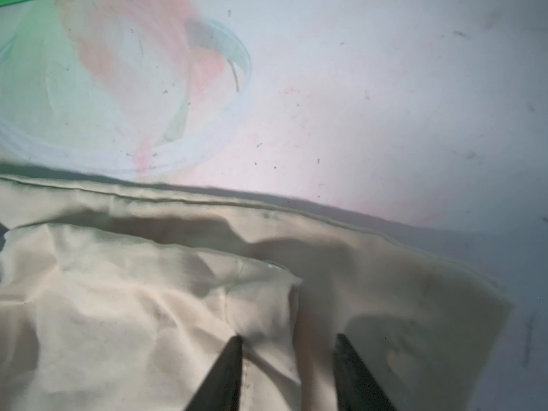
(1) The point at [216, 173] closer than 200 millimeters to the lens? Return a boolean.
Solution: true
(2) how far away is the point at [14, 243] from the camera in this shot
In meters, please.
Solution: Estimated at 0.142 meters.
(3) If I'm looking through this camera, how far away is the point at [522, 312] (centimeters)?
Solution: The camera is 7.8 centimeters from the point at [522, 312].
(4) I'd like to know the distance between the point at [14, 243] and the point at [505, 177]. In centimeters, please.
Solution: 24.7 centimeters or so.
